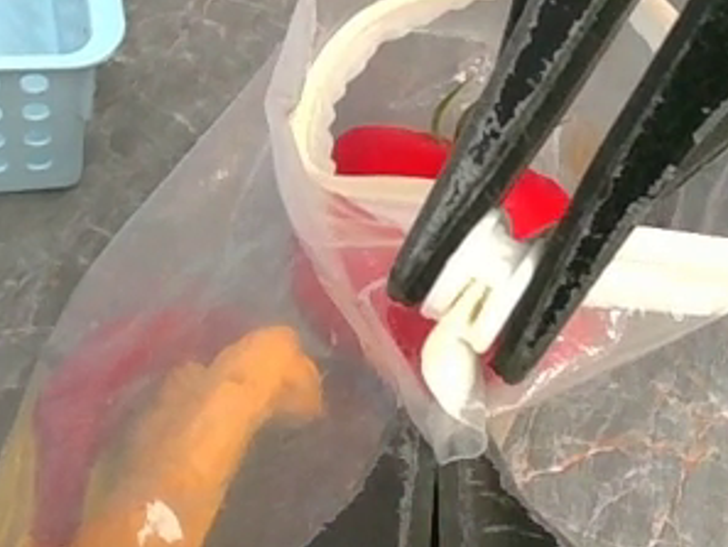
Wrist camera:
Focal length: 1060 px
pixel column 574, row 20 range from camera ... 0.11 metres
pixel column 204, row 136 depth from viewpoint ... 0.44 metres
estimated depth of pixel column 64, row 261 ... 0.40 metres
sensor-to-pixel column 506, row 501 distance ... 0.11 metres
